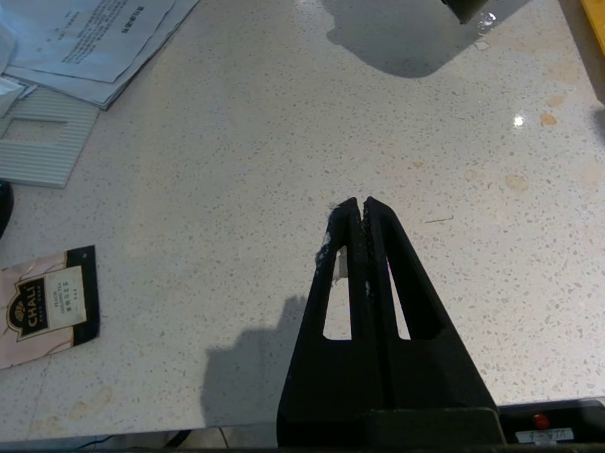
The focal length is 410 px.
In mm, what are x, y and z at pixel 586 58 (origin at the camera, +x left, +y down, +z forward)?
(-290, -173, 400)

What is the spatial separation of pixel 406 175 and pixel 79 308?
318mm

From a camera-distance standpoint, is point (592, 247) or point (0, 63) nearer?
point (592, 247)

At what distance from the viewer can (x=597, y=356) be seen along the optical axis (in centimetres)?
28.7

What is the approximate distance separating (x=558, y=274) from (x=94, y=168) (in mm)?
448

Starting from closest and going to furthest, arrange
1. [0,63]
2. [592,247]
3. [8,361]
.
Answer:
[592,247]
[8,361]
[0,63]

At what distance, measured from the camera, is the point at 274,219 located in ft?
1.225

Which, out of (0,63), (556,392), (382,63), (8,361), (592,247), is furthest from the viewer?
(0,63)

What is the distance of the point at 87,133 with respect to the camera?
0.452 meters

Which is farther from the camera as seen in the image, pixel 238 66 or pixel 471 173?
pixel 238 66

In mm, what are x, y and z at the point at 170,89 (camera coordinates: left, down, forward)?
(146, -153, 462)

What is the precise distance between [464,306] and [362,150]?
0.172 meters

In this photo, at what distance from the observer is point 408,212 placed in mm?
356

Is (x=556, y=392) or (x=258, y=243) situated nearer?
(x=556, y=392)

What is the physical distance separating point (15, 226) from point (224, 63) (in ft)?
0.906

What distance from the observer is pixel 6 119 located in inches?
19.04

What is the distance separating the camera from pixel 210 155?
41.5 cm

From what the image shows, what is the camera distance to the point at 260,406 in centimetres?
31.0

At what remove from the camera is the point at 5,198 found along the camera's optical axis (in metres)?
0.422

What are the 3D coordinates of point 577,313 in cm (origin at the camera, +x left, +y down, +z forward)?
(-21.3, 6.7, 30.2)

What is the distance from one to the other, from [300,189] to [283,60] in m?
0.170

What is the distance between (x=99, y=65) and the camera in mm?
485

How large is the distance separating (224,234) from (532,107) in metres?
0.319
